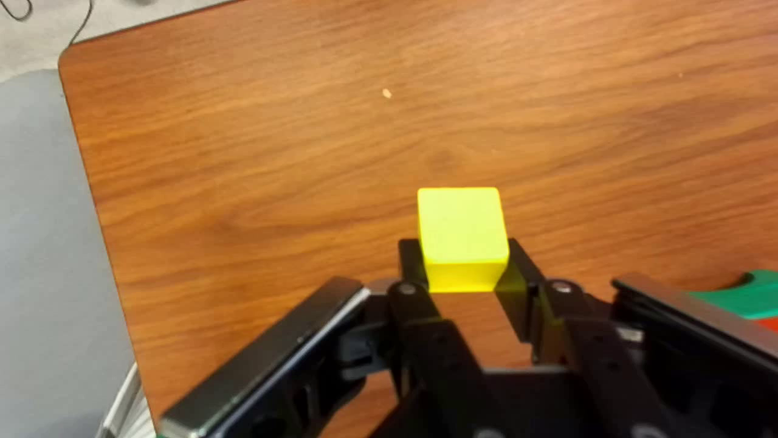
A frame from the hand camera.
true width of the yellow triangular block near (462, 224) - 0.031 m
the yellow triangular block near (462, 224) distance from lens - 0.158 m
